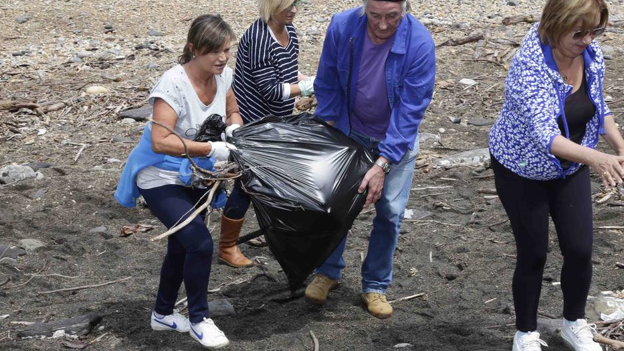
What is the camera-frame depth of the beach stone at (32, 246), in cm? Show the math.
Opposite edges: (18, 244), (46, 244)
Physical size across the view: about 18.2 cm
Apparent size = 46 - 18 = 28 px
Focal length: about 840 px
Depth = focal length * physical size / apparent size = 840 * 18.2 / 28 = 546.0 cm
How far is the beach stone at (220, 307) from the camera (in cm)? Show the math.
Opposite edges: (208, 308), (234, 308)
Physical size across the view: about 14.4 cm
Apparent size = 234 - 208 = 26 px
Depth = focal length * physical size / apparent size = 840 * 14.4 / 26 = 465.2 cm
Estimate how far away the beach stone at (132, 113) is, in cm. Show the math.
Opposite edges: (118, 117), (151, 109)
Physical size across the view: about 31.6 cm
Apparent size = sqrt((151 - 118)^2 + (117 - 109)^2) = 34 px
Depth = focal length * physical size / apparent size = 840 * 31.6 / 34 = 780.7 cm
